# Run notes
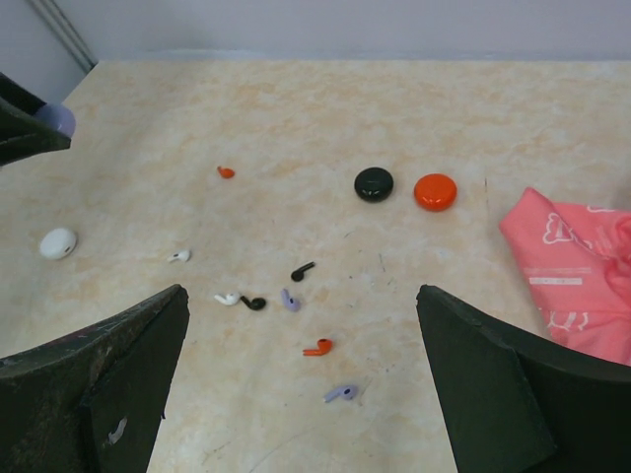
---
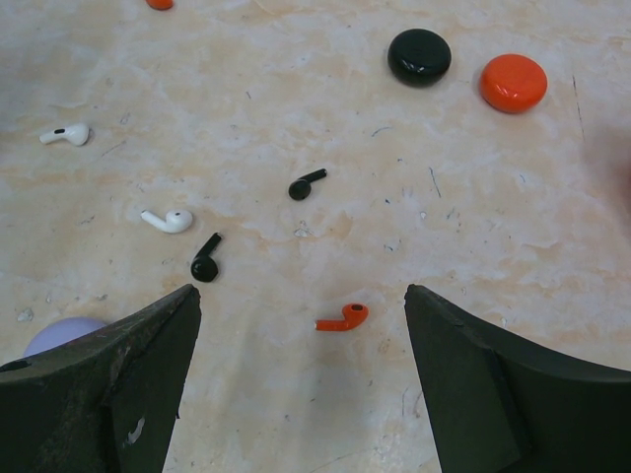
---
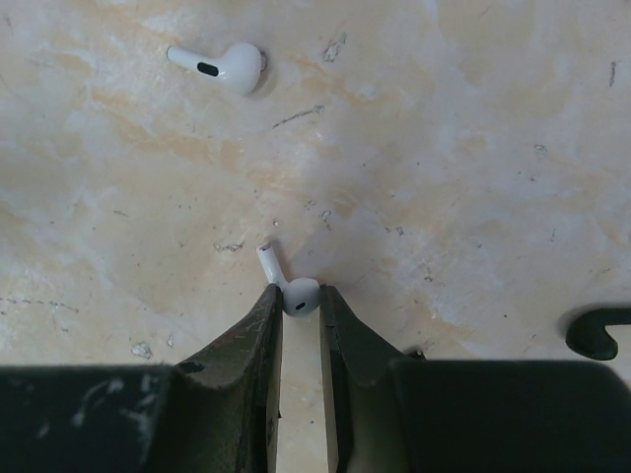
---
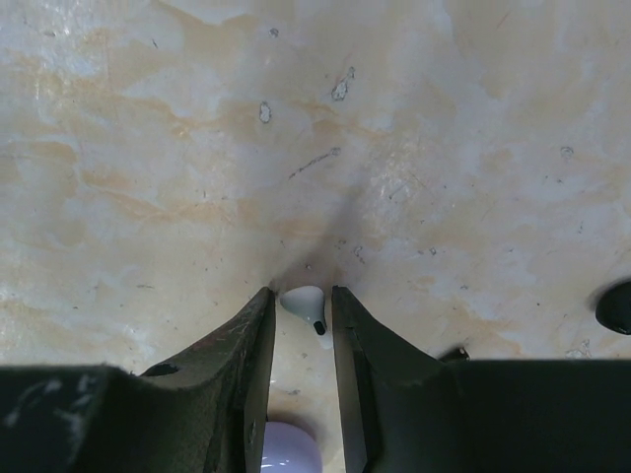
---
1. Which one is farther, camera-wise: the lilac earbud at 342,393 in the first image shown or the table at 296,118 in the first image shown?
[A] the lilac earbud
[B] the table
[B]
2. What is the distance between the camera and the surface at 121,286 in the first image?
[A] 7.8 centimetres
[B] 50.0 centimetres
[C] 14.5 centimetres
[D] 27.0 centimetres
[B]
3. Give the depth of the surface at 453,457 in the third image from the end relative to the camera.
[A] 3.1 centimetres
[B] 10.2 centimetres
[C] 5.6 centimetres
[B]
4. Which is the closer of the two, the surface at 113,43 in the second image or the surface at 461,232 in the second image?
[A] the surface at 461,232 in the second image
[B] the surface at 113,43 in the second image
[A]
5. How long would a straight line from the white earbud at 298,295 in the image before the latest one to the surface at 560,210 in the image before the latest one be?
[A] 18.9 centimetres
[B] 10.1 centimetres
[B]
